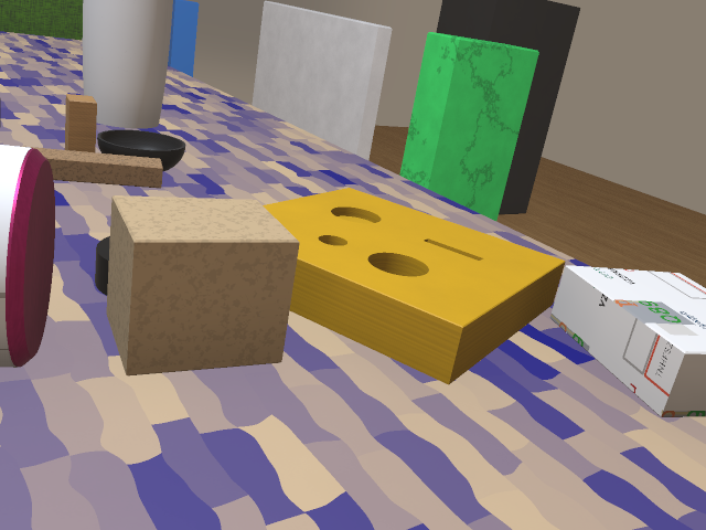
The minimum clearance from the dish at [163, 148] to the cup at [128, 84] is 10.1 cm.
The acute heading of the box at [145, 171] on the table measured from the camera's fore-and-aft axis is 69 degrees.
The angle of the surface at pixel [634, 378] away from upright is 0 degrees.
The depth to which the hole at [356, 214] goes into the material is 0.6 cm.
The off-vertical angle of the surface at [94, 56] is 2 degrees.
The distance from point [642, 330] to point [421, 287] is 11.0 cm.
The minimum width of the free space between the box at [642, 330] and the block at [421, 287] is 0.6 cm.
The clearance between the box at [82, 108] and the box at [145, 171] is 0.6 cm.
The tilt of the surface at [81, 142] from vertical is 0 degrees.
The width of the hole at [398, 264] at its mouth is 3.3 cm.
